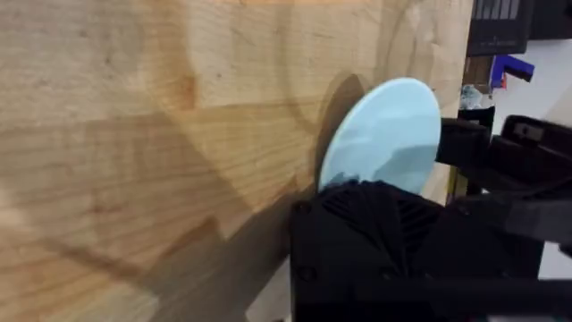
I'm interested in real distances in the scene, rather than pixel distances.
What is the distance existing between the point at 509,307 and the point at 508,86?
2.38 metres

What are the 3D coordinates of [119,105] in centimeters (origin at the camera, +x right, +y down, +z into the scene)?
(-4.3, -1.5, 8.5)

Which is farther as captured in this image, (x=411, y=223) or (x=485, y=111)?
(x=485, y=111)

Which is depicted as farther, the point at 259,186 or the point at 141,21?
the point at 259,186

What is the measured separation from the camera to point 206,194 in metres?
0.12

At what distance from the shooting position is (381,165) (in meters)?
0.20

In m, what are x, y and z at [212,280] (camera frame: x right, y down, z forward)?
(-0.027, 0.045, 0.125)

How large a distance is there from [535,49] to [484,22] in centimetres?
65.7

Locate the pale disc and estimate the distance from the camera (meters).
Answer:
[384,134], 0.196 meters

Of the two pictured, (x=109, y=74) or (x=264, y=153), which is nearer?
(x=109, y=74)

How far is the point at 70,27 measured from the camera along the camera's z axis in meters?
0.07

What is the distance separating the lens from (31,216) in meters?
0.07

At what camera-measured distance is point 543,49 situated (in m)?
1.92

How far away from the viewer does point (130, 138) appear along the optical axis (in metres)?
0.09

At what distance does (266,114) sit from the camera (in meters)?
0.14

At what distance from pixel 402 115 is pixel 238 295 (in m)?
0.14

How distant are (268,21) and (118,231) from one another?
0.311ft

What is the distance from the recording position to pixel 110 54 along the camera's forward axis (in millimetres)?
81
